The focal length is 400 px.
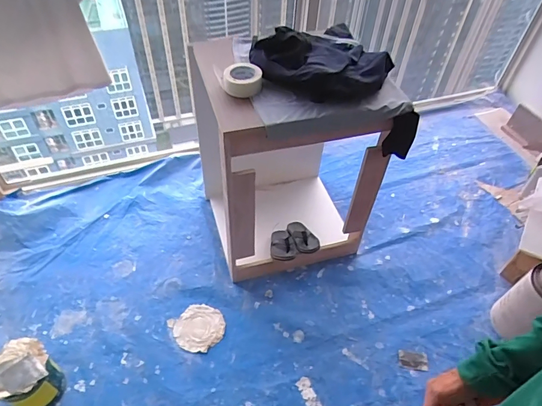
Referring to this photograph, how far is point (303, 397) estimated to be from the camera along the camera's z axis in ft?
4.402

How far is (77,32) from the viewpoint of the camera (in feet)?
4.765

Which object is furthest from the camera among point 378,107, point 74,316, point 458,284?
point 458,284

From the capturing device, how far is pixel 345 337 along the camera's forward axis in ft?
4.903

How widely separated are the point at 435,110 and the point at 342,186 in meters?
0.967

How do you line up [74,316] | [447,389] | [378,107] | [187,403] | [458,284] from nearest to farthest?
[447,389] → [378,107] → [187,403] → [74,316] → [458,284]

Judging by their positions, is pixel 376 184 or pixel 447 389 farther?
pixel 376 184

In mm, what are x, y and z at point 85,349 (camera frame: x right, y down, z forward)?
(-660, 523, 1411)

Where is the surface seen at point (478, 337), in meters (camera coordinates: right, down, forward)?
(0.789, 0.512, 1.509)

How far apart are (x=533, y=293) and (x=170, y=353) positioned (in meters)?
1.291

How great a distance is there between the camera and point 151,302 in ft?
5.118

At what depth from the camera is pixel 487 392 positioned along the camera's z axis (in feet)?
1.886

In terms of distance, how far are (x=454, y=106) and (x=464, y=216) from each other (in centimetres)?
94.2

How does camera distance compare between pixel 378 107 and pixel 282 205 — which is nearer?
pixel 378 107

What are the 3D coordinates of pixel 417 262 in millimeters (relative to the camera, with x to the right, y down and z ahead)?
(637, 260, 1723)

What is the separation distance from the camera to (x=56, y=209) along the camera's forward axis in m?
1.784

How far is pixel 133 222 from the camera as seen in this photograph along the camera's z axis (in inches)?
70.91

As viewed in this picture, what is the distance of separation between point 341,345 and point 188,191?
992 millimetres

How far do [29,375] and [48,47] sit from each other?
1141 millimetres

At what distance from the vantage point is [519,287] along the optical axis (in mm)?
1441

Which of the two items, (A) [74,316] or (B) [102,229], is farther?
(B) [102,229]

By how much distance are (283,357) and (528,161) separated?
175.3cm

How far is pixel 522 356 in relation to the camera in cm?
53.2
